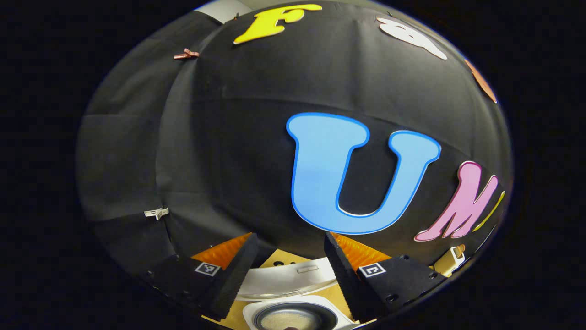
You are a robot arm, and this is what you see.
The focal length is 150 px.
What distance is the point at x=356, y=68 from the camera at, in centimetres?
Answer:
20.6 cm
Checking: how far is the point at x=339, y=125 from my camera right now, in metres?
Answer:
0.258 m
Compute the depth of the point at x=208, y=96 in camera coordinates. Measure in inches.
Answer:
13.5 in
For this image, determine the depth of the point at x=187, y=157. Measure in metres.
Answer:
0.409 m
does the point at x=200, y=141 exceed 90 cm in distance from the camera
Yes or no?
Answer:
no
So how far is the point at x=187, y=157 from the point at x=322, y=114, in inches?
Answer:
17.8 in
